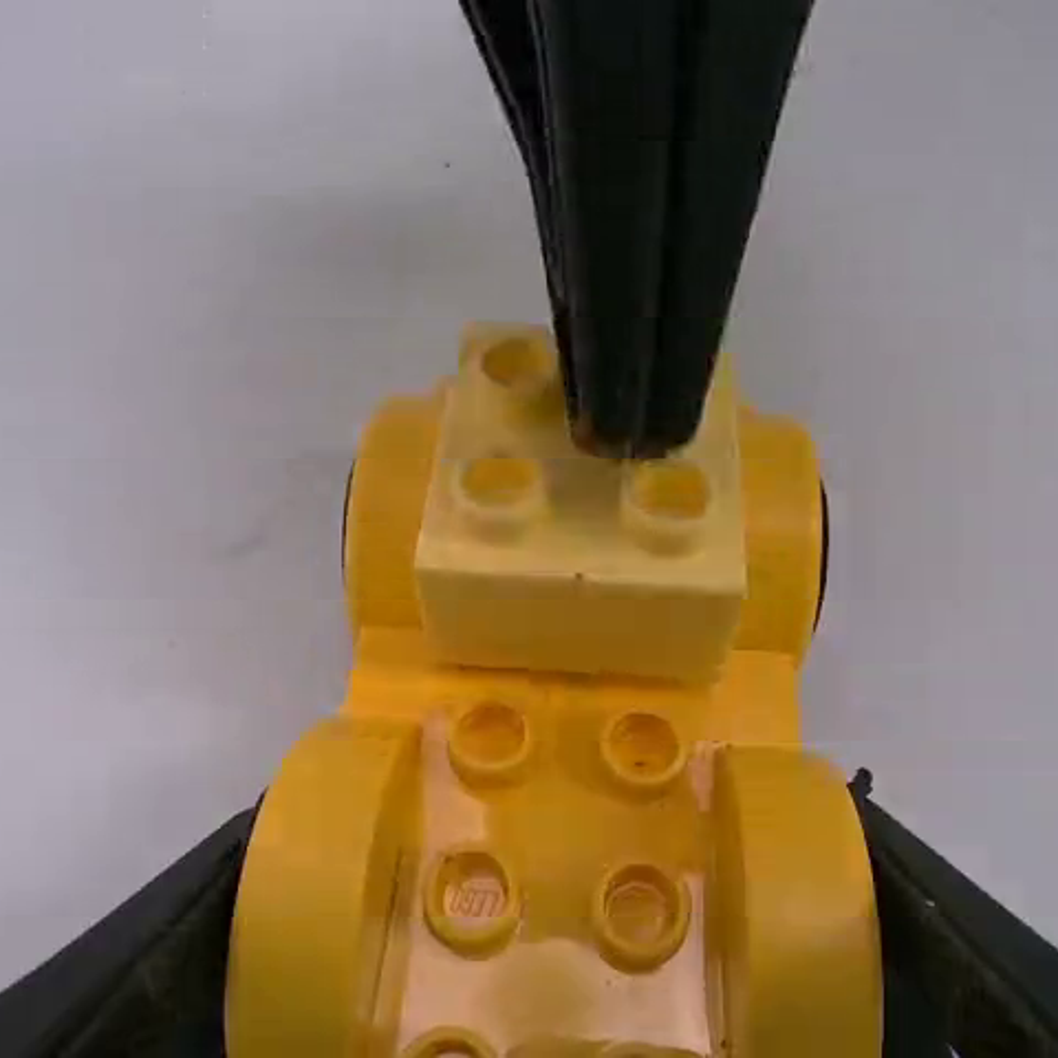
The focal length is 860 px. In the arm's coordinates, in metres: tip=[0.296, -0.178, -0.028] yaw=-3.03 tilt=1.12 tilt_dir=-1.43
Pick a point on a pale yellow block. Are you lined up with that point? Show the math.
Pale yellow block: pixel (578, 616)
Going straight down, the gripper lands at: (552, 849)
Offset right in the picture ≈ 0.004 m
Offset up in the picture ≈ 0.017 m
Picture right, in the arm's axes = (cos(yaw), sin(yaw)) = (cos(-3.03), sin(-3.03)) = (-0.994, -0.111)
Picture up, in the arm's axes = (-sin(yaw), cos(yaw)) = (0.111, -0.994)
Move = offset right · picture right + offset up · picture up = 0.004 · (-0.994, -0.111) + 0.017 · (0.111, -0.994) = (-0.002, -0.017) m
New position = tip + move = (0.296, -0.178) + (-0.002, -0.017) = (0.294, -0.195) m
Length of the move = √((-0.002)² + (-0.017)²) = 0.017 m
Lined up (within 0.02 m)? 0.017 < 0.02, so yes
